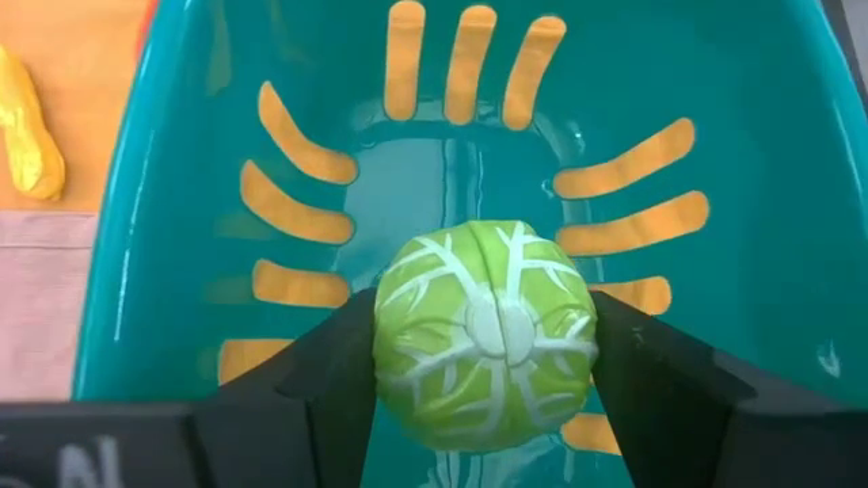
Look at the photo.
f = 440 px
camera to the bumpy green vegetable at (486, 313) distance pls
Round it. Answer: It's roughly 8 centimeters from the lens.
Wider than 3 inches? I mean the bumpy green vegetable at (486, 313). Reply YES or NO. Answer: NO
